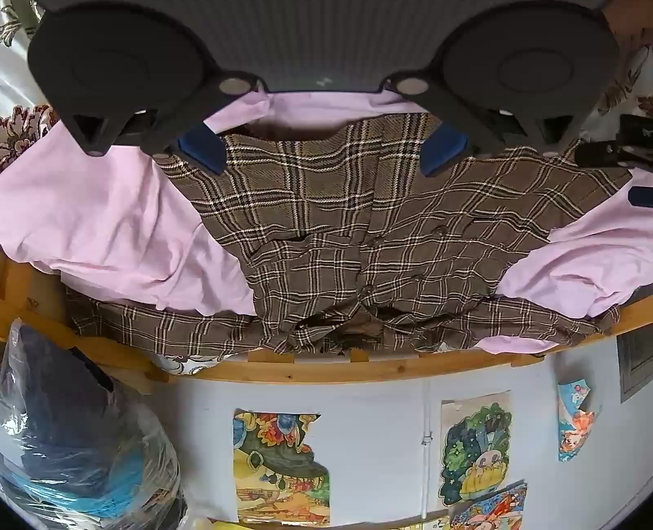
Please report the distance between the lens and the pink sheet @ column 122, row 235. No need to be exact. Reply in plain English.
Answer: The pink sheet @ column 122, row 235 sits about 25 centimetres away.
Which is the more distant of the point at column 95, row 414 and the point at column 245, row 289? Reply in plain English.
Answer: the point at column 245, row 289
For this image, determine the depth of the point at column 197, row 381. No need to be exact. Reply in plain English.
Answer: 73 centimetres or so.
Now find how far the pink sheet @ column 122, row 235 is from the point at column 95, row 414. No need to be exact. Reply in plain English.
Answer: That's roughly 29 centimetres.
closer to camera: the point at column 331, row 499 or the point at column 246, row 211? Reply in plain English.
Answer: The point at column 246, row 211, by the look of it.
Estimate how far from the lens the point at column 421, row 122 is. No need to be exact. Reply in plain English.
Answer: 20 centimetres from the camera.
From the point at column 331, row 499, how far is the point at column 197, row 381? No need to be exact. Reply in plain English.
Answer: It's about 51 centimetres.
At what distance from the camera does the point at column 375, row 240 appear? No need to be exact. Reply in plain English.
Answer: 39 centimetres or so.
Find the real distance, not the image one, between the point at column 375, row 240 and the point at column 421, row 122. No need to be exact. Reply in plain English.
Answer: Best guess: 21 centimetres.
